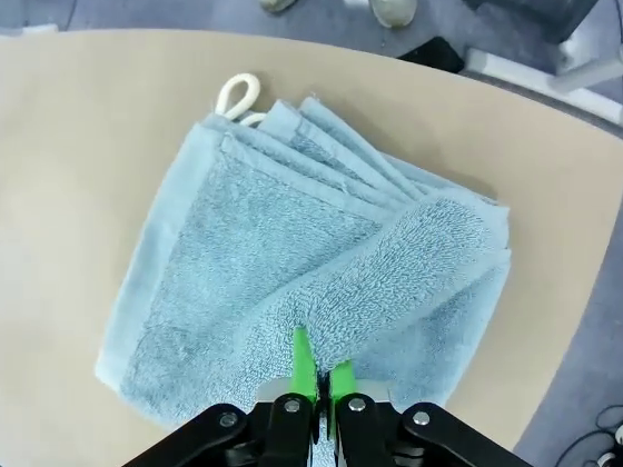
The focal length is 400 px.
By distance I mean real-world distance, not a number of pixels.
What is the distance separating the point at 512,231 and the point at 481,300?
0.163 ft

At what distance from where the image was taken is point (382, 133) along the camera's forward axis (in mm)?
213

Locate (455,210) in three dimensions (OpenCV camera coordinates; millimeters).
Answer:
(65, -11, 176)

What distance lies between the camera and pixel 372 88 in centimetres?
21.0

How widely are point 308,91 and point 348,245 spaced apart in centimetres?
9.2

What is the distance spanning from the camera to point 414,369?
0.649 ft

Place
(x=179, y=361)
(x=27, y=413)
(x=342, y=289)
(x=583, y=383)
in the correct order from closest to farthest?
1. (x=342, y=289)
2. (x=179, y=361)
3. (x=27, y=413)
4. (x=583, y=383)

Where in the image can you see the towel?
[307, 280]

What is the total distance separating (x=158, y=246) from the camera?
192 mm

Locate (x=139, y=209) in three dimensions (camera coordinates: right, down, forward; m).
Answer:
(-0.116, -0.017, 0.255)

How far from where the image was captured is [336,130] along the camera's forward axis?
20.2 centimetres

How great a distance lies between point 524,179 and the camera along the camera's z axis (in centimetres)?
19.9

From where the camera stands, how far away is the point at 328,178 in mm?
190

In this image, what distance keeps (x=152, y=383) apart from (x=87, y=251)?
0.138 meters

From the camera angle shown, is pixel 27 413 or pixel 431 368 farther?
pixel 27 413

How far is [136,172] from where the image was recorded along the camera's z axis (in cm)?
25.1

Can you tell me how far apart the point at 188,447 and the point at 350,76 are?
19.4cm

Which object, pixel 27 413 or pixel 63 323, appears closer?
pixel 63 323
